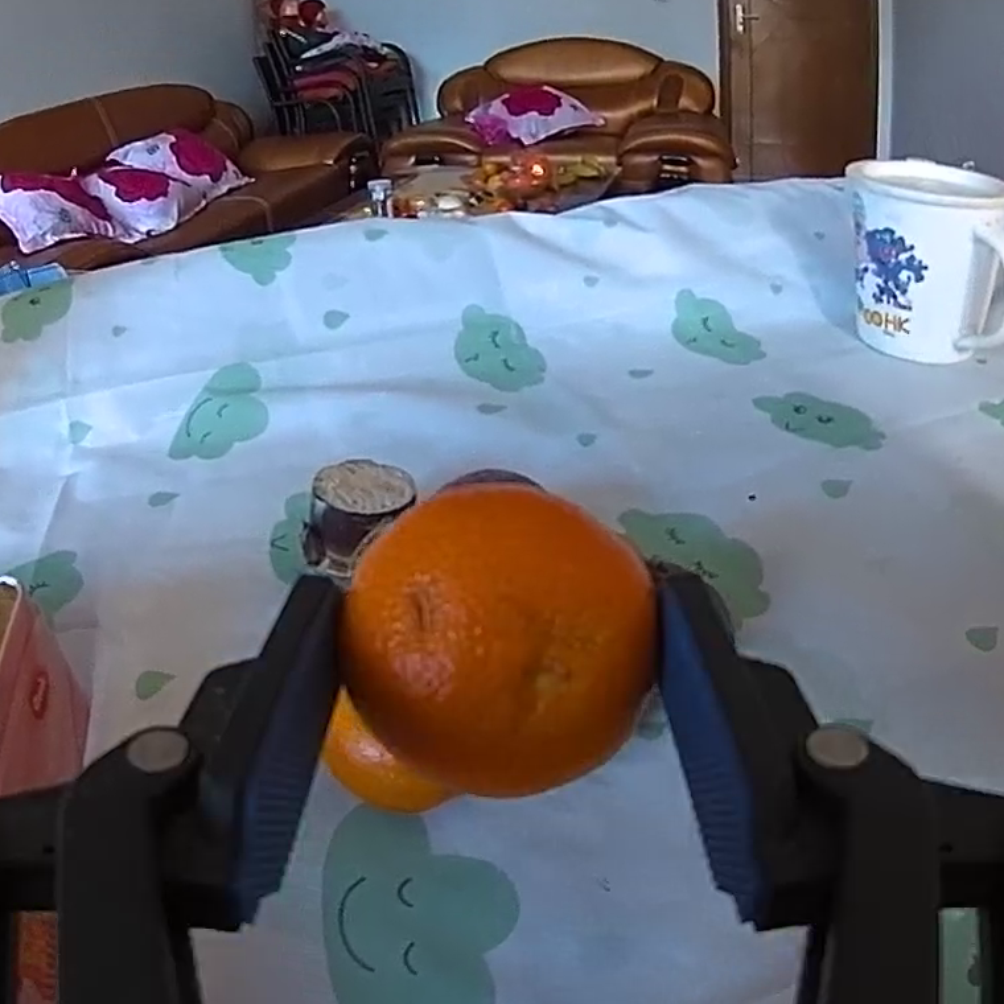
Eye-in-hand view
> For someone standing behind the camera and facing the same way, is the white mug to their left or right of the small orange at <494, 633>?
Right.
> Suppose a person claims the white mug is farther from the lens than the small orange at <494, 633>. Is that person wrong or right?
Right.
> Which would use up more space in a suitcase: the small orange at <494, 633> or the white mug?
The white mug.
> If the photo is trimmed a little at a time from the bottom, which of the white mug or the small orange at <494, 633> gets cut off first?
The small orange.
> If a label said the white mug is longer than the small orange at <494, 633>, would the label be inaccurate?
No.
> In this photo, which way should my eyes move to go from the small orange at <494, 633> to the white mug, left or right?
Right.
